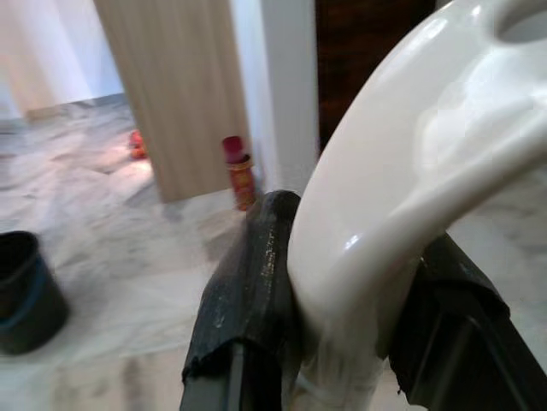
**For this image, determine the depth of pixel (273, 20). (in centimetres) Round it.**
approx. 91 cm

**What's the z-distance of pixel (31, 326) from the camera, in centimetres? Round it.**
approx. 96 cm

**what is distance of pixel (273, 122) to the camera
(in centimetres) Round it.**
approx. 106 cm

